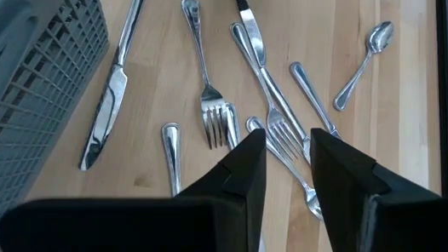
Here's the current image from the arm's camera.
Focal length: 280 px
How much approach distance remains between the fingertips and the spoon at (x=380, y=36), in inches? Answer: approximately 14.1 inches
Want to know: the knife at (x=117, y=80) or the fork at (x=214, y=104), nearer the gripper tips? Answer: the fork
State whether the spoon at (x=380, y=36) appears left or right of the gripper. Answer: right
